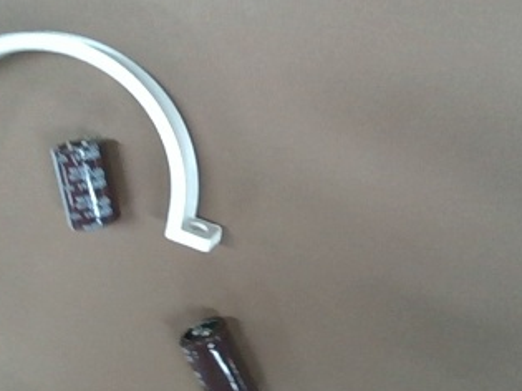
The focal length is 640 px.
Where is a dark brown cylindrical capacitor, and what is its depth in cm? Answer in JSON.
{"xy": [209, 347], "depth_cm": 37.6}
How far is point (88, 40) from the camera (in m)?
0.352
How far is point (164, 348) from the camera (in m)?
0.404
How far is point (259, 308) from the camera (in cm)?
38.9
